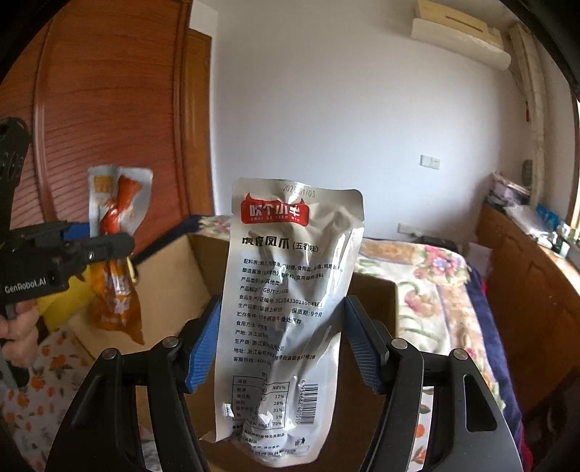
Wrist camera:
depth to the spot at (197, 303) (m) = 0.34
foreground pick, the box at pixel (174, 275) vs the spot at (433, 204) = box at pixel (174, 275)
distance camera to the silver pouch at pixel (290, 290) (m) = 0.11
